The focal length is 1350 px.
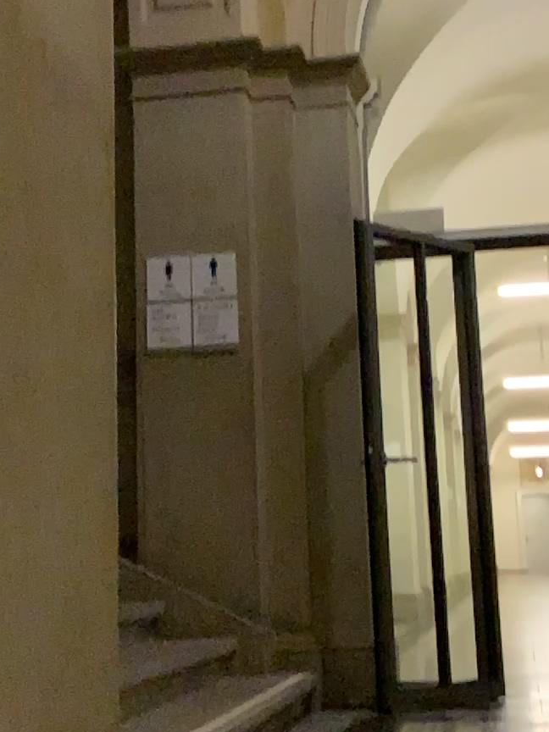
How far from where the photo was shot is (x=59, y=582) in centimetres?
242

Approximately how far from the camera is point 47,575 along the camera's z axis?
2.36 m

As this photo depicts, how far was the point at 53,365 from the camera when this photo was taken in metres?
2.45

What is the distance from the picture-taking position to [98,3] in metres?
2.74

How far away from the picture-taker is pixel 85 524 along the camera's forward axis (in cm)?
254

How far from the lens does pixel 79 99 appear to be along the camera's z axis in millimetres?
2657

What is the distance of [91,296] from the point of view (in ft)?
8.63
